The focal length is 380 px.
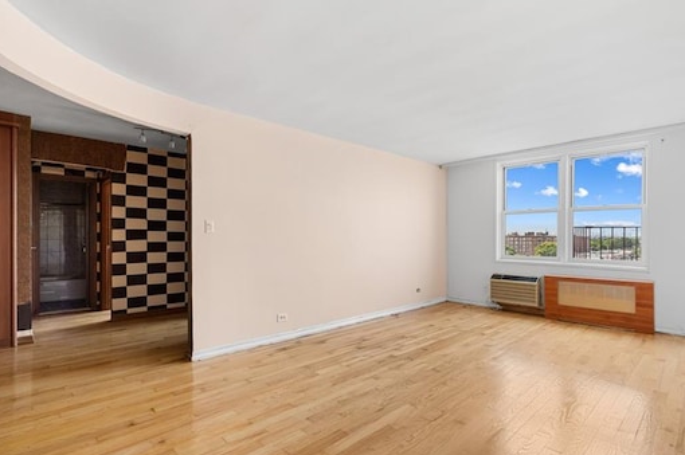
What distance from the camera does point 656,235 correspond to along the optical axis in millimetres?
4658

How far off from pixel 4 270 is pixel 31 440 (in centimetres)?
271

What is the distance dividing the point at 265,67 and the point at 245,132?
1302 mm

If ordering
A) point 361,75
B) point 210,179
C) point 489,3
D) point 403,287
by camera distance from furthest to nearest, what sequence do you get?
point 403,287 > point 210,179 > point 361,75 > point 489,3

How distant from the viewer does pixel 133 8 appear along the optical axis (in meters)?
2.17

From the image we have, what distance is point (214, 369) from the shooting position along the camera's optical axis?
3.41m

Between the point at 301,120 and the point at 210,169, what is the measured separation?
1149mm

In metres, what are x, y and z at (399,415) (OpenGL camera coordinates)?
(0.38, -1.26, -2.53)

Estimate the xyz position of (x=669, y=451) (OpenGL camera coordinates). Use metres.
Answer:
(1.81, -1.24, -2.09)

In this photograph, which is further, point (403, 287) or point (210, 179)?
point (403, 287)

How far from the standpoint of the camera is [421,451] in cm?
210

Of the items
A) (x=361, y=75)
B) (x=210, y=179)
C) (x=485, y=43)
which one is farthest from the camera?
(x=210, y=179)

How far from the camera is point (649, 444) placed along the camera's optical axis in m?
2.16

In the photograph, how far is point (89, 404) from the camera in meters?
2.69

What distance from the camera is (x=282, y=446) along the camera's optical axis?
217cm

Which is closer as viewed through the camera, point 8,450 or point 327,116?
point 8,450

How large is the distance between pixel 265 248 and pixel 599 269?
4405 millimetres

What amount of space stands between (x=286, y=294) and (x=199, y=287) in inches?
41.7

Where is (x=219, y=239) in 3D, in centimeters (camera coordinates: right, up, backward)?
(-127, -13, -390)

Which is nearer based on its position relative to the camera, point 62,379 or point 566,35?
point 566,35

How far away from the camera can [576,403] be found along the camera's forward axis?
269cm

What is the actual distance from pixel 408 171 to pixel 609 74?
332cm

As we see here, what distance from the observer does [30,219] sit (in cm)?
441
